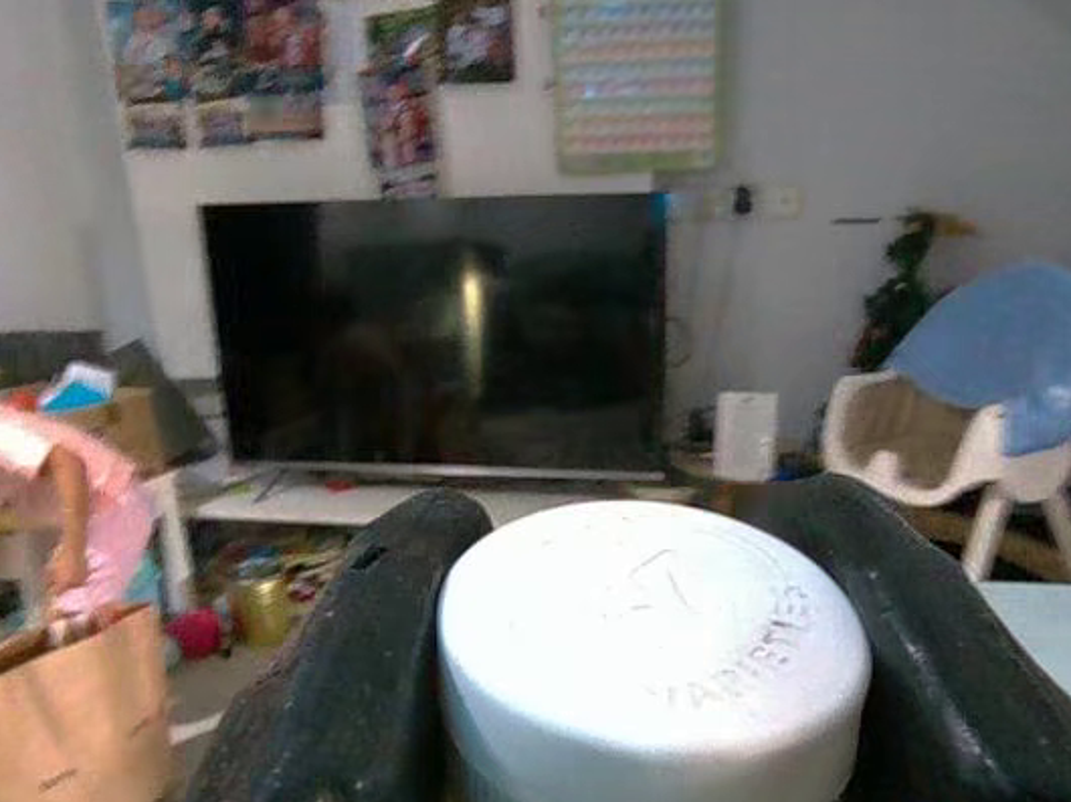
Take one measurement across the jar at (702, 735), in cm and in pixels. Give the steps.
Real span ≈ 3.1 cm
Opposite edges: (446, 734), (854, 737)
Apparent span = √((854 − 446)² + (737 − 734)²) = 408 px
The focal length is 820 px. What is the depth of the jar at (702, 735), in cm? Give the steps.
Distance = focal length × real span / apparent span = 820 × 3.1 / 408 = 6.2 cm
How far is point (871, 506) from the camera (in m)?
0.077
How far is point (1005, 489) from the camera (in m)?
1.218
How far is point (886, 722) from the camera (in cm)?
6.3
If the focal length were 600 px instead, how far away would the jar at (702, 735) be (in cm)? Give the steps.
Distance = focal length × real span / apparent span = 600 × 3.1 / 408 = 4.6 cm
